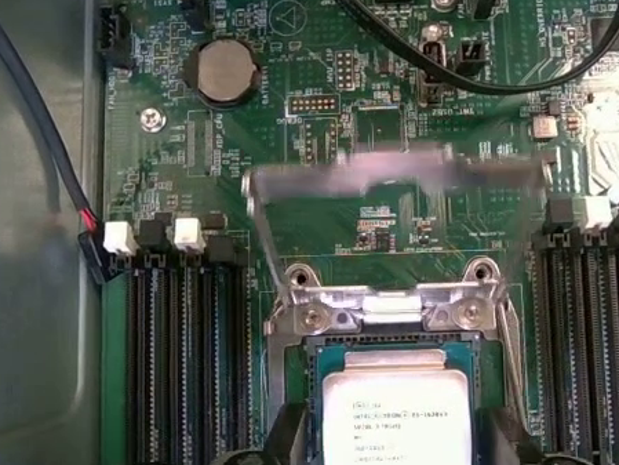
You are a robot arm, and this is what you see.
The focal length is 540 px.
Measured point to point, the green motherboard at (x=368, y=111) and the cpu at (x=396, y=435) are 100 mm apart.
From where the picture was taken, the point at (x=430, y=13) is about 177 mm away.
The segment joining the point at (x=215, y=226) and the point at (x=320, y=36) has a length of 70 mm.
The segment joining the dark metal-framed socket at (x=388, y=294) and the point at (x=469, y=382) has a length of 35 mm.
Measured point to point, the point at (x=407, y=358) and the point at (x=430, y=13) are 110 mm apart.
The dark metal-framed socket at (x=388, y=294) has a depth from the camera of 159 mm.
The point at (x=39, y=221) and the point at (x=268, y=57) are 85 mm apart.
